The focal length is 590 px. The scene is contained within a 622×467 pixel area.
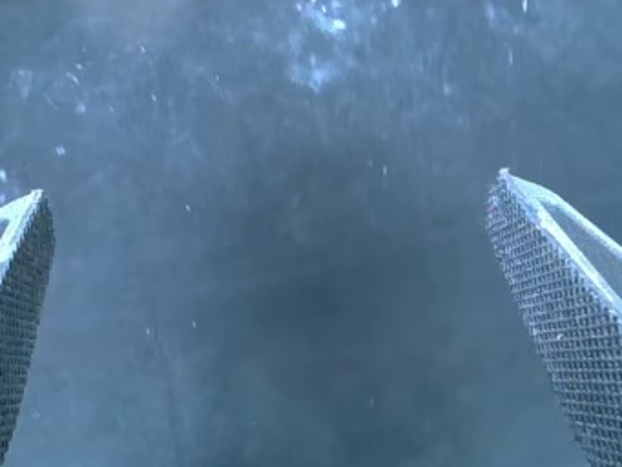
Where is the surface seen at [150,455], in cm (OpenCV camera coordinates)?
(-9.1, 12.6, 32.5)

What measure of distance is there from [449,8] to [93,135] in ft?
0.963

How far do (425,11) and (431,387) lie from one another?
0.287m

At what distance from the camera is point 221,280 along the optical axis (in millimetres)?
369

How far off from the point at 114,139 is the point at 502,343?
11.23 inches

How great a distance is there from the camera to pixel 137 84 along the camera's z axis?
1.349ft

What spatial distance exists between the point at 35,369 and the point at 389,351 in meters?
0.213

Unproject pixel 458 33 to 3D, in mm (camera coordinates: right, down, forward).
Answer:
(112, -154, 472)

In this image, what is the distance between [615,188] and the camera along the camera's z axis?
1.447 ft

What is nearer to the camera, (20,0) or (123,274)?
(123,274)

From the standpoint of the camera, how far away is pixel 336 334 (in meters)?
0.370

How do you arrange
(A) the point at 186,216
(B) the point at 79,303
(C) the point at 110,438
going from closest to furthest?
1. (C) the point at 110,438
2. (B) the point at 79,303
3. (A) the point at 186,216

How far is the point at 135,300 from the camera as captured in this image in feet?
1.165

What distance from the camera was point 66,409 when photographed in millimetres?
325

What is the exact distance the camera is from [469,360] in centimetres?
37.9

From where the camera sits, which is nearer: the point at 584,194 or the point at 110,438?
the point at 110,438

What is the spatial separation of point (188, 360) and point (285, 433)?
0.070m

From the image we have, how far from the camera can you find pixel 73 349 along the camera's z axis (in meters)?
0.338

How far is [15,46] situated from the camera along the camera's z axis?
1.333 feet

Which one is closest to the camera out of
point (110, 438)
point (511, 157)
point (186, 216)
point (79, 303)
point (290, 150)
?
point (110, 438)

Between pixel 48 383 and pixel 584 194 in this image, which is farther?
pixel 584 194

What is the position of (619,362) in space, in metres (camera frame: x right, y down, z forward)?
(0.042, 0.018, 0.089)

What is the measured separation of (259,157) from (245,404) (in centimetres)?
16.3
